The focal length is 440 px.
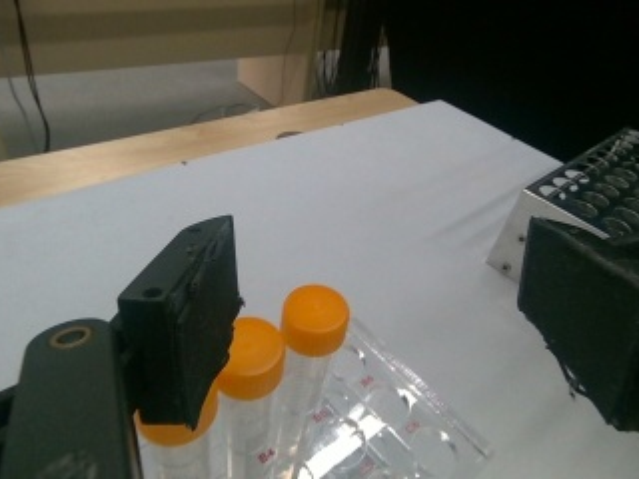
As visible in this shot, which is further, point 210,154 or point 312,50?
point 312,50

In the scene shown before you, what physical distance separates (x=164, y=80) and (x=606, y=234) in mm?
2332

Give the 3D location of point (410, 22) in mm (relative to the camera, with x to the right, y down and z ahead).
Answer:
(297, -708, 1402)

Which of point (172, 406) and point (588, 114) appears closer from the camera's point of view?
point (172, 406)

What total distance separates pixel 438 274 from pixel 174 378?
29.1 cm

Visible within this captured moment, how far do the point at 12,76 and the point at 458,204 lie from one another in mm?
1390

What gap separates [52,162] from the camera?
1.359ft

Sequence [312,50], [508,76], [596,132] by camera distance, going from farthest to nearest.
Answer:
[312,50] > [508,76] > [596,132]

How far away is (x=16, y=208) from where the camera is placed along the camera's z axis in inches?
12.96

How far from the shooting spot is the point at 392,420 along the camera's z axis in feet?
0.537

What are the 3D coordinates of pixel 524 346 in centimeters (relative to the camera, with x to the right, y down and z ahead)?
(14.0, 7.3, 29.0)

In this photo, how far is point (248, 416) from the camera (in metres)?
0.127

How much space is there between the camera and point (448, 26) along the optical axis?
1.278m

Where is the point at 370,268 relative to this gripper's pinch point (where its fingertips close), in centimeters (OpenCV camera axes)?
(2.5, 2.0, 22.1)

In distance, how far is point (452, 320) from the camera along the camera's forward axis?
300 mm

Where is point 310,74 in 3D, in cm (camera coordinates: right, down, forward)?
(-3.7, -69.7, 183.6)

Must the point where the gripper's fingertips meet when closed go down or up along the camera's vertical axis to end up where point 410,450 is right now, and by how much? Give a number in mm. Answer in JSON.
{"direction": "down", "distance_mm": 75}

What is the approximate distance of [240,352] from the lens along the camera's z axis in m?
0.117

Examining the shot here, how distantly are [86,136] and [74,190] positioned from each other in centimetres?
157.0

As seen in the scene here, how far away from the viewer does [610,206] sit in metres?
0.303

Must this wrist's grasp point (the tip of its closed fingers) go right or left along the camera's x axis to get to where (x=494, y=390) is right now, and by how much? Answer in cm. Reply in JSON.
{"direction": "right", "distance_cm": 9.3}

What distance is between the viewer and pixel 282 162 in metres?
0.433

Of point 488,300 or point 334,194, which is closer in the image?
point 488,300

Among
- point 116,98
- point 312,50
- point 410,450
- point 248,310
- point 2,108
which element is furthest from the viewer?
point 116,98

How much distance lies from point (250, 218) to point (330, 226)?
0.066 meters

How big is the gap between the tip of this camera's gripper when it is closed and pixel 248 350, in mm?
44

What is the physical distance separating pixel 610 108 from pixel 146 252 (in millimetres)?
1072
